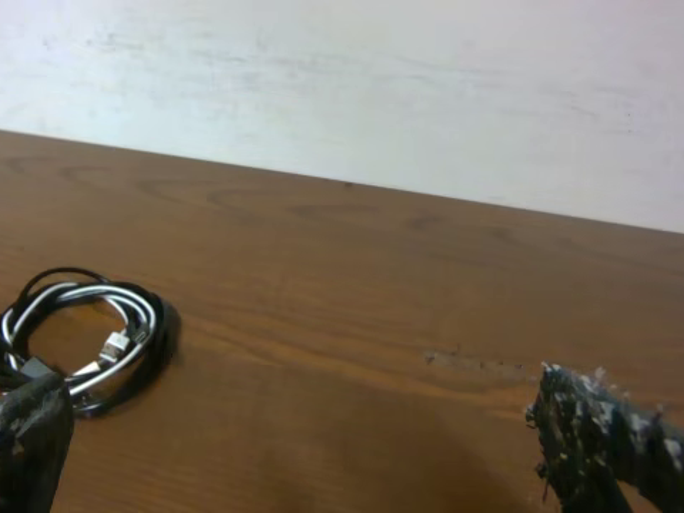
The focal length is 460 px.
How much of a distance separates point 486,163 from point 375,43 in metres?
0.194

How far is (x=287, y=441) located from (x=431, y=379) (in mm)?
115

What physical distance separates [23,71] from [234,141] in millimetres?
322

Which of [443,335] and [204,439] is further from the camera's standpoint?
[443,335]

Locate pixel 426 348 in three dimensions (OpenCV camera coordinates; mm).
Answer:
(64, 71, 364)

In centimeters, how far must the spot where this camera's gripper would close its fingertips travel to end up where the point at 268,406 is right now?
21.5

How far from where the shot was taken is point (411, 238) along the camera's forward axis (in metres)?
0.506

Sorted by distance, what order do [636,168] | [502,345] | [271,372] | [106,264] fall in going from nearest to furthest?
[271,372] → [502,345] → [106,264] → [636,168]

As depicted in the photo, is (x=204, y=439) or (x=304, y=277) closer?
(x=204, y=439)

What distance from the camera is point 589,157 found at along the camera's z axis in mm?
561

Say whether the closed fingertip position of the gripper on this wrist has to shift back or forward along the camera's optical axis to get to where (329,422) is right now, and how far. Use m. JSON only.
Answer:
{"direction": "forward", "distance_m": 0.199}

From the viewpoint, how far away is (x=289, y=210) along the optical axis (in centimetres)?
53.0

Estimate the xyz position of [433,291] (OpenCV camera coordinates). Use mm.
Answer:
(81, 31, 428)

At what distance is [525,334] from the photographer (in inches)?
15.46

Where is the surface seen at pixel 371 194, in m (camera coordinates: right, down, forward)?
(0.035, -0.078, 0.591)

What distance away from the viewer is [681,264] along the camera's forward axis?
0.527 meters

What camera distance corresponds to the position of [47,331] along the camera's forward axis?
323 mm

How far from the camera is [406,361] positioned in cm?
34.9

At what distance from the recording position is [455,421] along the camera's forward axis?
0.308m

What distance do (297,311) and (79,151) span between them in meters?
0.447

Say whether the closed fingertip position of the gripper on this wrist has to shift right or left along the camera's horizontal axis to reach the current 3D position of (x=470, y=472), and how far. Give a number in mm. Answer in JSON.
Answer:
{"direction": "right", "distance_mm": 85}

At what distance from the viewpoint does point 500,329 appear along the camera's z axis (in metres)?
0.394

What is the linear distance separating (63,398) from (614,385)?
37.6cm

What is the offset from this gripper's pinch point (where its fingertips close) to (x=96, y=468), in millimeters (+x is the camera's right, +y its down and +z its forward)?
(-127, 84, 150)

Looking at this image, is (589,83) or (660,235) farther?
(660,235)

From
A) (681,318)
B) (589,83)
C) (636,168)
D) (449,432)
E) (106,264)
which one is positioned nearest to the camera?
(449,432)

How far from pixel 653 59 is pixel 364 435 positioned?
0.488 metres
